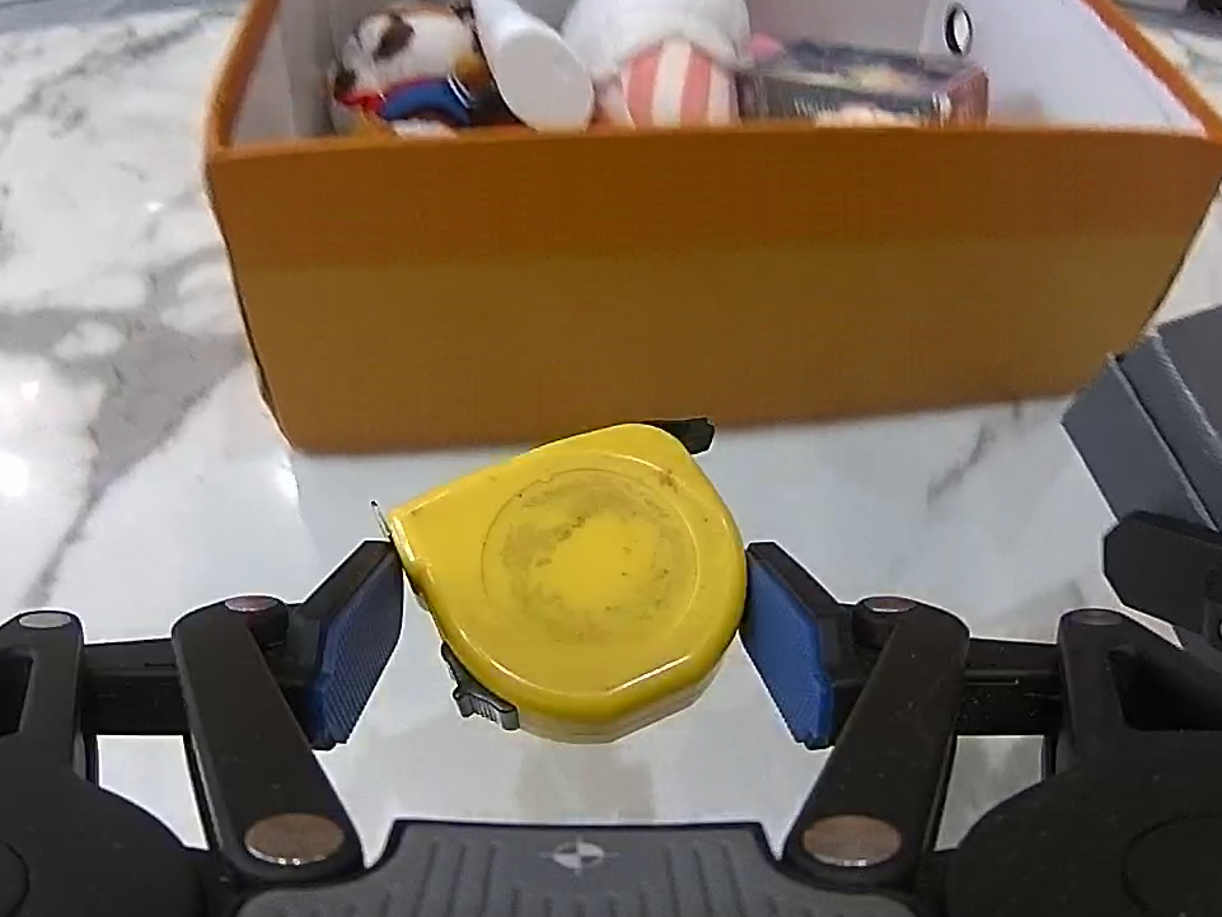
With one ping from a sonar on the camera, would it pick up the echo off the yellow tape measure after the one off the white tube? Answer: no
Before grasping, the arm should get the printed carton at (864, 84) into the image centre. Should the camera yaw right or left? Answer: right
